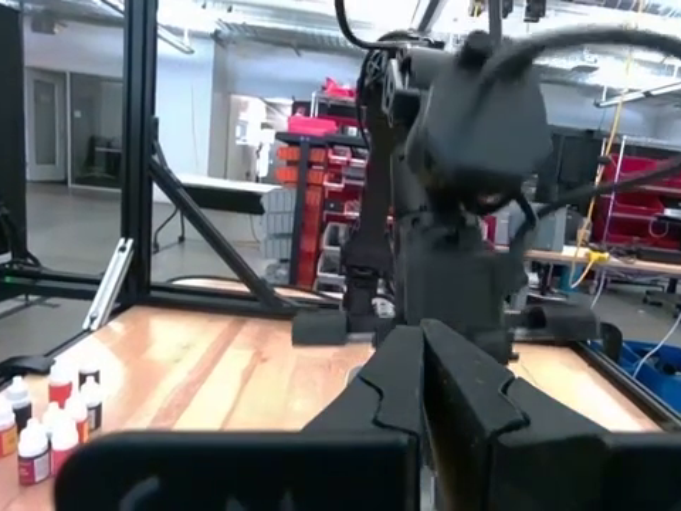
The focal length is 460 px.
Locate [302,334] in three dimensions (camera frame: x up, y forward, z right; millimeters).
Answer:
(-47, 278, -22)

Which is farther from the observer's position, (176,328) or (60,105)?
(60,105)

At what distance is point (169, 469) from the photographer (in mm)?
37

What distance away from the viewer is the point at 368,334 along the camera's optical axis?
0.993 feet

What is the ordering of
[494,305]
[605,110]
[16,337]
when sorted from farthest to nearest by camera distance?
[605,110]
[16,337]
[494,305]

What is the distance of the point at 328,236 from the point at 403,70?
2.058 meters

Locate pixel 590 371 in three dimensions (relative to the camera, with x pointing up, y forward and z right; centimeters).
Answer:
(-17.3, 65.8, 37.4)

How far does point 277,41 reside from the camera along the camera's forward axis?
480.8 centimetres

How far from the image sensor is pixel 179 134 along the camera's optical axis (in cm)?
488.4

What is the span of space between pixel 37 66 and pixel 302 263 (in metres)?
3.920

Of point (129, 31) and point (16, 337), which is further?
point (16, 337)

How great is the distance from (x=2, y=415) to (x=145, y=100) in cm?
46.9

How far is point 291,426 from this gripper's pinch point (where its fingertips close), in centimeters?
39.2

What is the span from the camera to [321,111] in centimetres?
354.0

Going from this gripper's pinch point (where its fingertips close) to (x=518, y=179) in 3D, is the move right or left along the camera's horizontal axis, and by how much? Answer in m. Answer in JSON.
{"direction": "right", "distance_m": 0.067}

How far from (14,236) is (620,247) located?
2589 mm

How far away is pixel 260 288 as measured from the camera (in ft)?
2.455

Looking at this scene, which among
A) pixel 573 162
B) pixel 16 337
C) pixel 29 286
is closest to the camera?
pixel 29 286

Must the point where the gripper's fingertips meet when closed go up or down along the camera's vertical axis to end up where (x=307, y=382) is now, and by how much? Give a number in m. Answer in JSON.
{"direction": "down", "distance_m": 0.133}

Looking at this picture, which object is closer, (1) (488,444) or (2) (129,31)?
(1) (488,444)

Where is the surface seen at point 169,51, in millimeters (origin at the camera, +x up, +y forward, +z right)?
(2068, 4806, -1726)

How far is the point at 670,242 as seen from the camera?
3434 millimetres

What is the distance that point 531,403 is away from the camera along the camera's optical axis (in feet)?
0.210

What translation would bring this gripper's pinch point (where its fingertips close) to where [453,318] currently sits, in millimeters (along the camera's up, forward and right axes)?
(-15, 134, 41)

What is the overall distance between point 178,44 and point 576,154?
4.005 m

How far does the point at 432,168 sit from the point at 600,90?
536.4cm

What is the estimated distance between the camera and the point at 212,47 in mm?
4810
